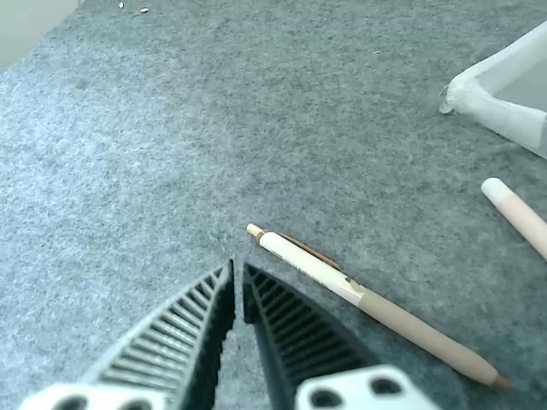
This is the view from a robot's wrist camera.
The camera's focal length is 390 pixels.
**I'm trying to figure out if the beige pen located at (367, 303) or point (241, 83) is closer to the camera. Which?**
beige pen located at (367, 303)

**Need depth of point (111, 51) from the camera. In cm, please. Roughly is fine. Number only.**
33

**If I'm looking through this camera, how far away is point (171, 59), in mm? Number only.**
306

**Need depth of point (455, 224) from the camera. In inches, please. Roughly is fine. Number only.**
8

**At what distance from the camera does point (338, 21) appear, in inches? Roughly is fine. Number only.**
11

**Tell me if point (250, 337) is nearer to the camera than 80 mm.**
No.

